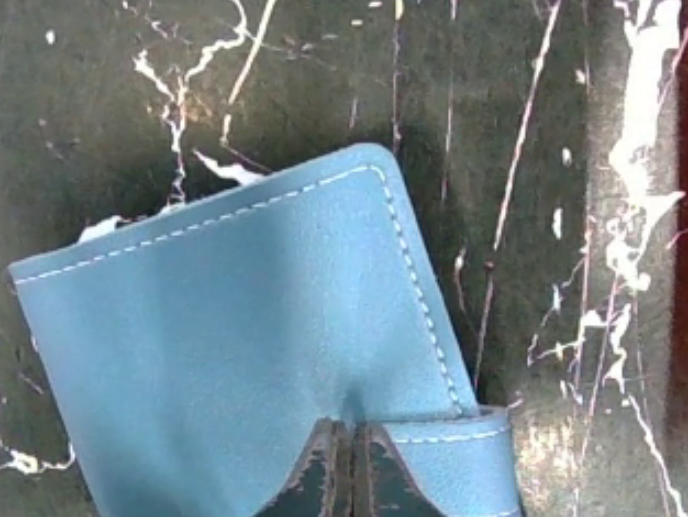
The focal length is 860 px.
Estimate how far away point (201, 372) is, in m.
0.16
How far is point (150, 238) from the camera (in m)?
0.15
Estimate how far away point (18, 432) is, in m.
0.18
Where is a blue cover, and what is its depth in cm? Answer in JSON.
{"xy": [264, 306], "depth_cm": 15.3}
